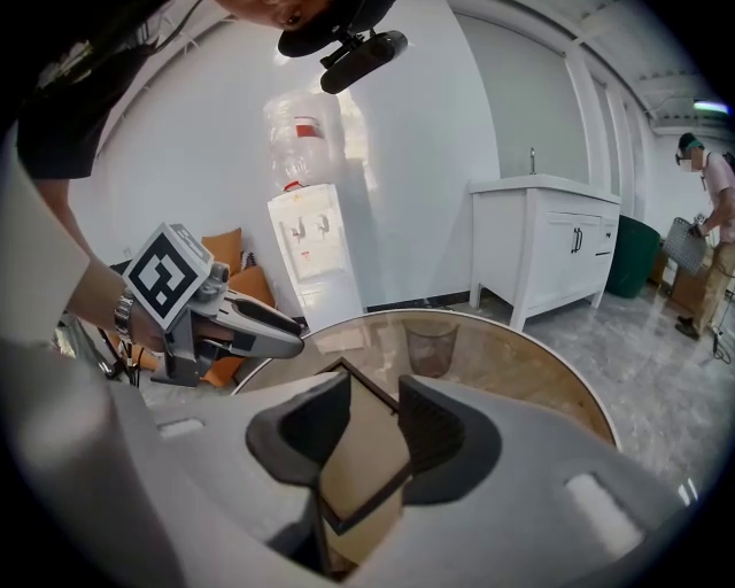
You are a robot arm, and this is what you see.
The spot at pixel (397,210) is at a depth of 36.9 inches.
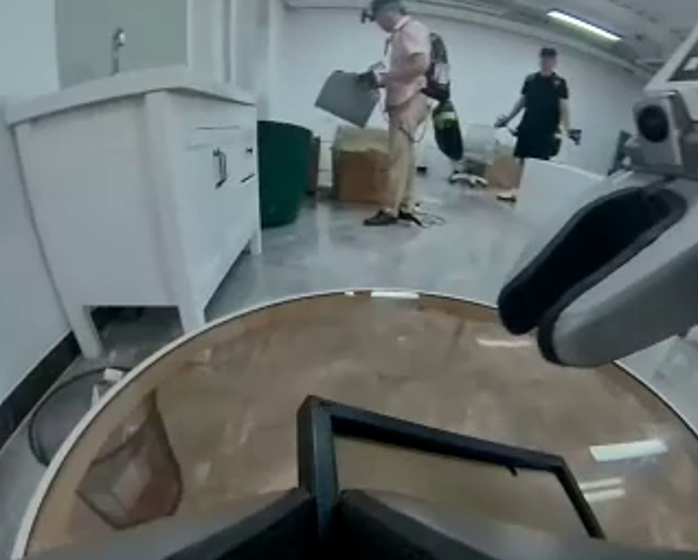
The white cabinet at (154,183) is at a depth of 28.7 inches.
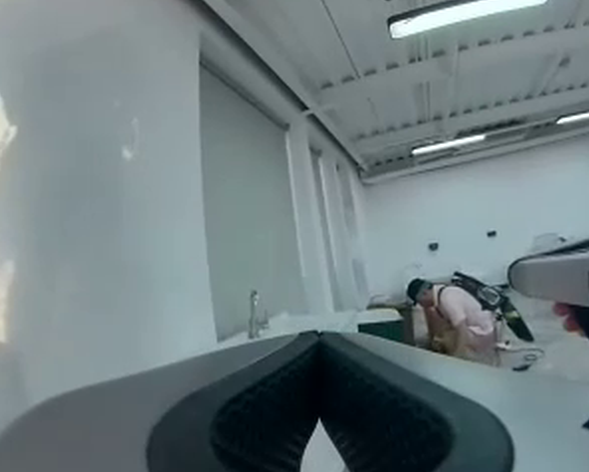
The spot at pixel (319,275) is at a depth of 114.1 inches.
